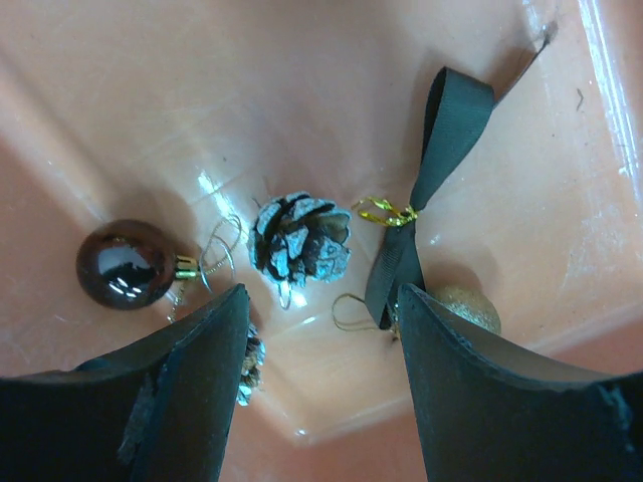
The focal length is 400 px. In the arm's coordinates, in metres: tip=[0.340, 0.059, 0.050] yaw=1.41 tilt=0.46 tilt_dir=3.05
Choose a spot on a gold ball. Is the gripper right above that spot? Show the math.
Gold ball: at (467, 303)
Spot straight below the gripper: (324, 253)
Offset right in the image ~ 0.060 m
Offset up in the image ~ -0.010 m
Image right, in the arm's axes = (cos(yaw), sin(yaw)) = (cos(1.41), sin(1.41)) = (0.160, 0.987)
Image up, in the arm's axes = (-sin(yaw), cos(yaw)) = (-0.987, 0.160)
Move = offset right * image right + offset up * image up = 0.060 * (0.160, 0.987) + (-0.010) * (-0.987, 0.160) = (0.019, 0.058) m
Goal = tip + move = (0.340, 0.059) + (0.019, 0.058) = (0.359, 0.117) m
Distance to move = sqrt(0.019**2 + 0.058**2) = 0.061 m
Lined up (within 0.02 m)? 0.061 >= 0.02, so no
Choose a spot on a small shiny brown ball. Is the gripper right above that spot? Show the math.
Small shiny brown ball: at (126, 261)
Spot straight below the gripper: (324, 253)
Offset right in the image ~ -0.075 m
Offset up in the image ~ 0.012 m (measured parallel to the ground, though from here the point appears below the landing spot)
Image right, in the arm's axes = (cos(yaw), sin(yaw)) = (cos(1.41), sin(1.41)) = (0.160, 0.987)
Image up, in the arm's axes = (-sin(yaw), cos(yaw)) = (-0.987, 0.160)
Move = offset right * image right + offset up * image up = -0.075 * (0.160, 0.987) + 0.012 * (-0.987, 0.160) = (-0.024, -0.072) m
Goal = tip + move = (0.340, 0.059) + (-0.024, -0.072) = (0.316, -0.013) m
Distance to move = sqrt((-0.024)**2 + (-0.072)**2) = 0.076 m
Lined up (within 0.02 m)? 0.076 >= 0.02, so no
